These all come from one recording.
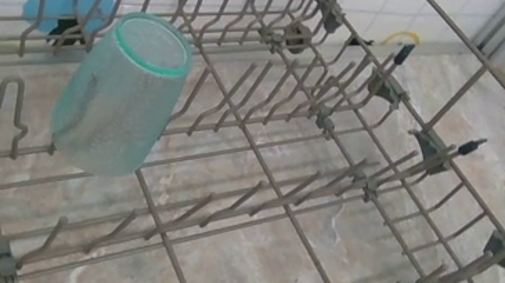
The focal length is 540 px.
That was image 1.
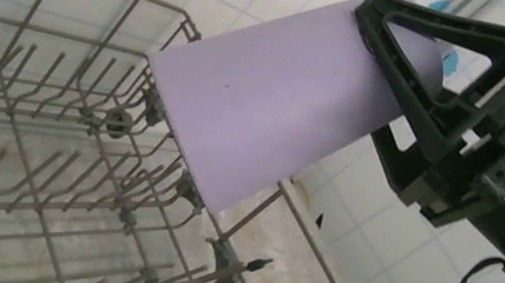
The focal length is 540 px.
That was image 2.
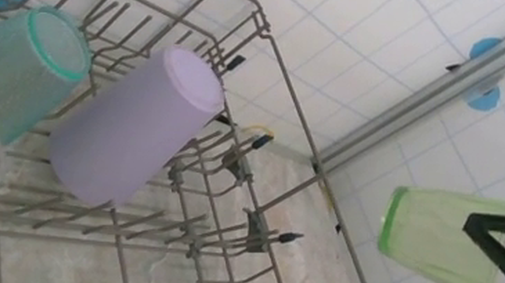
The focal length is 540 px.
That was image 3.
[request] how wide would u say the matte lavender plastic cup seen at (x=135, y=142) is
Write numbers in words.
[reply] Seven centimetres.
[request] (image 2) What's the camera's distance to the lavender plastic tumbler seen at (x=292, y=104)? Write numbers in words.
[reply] Twenty-four centimetres.
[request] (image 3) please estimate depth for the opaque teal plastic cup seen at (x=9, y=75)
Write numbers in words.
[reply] Thirty-four centimetres.
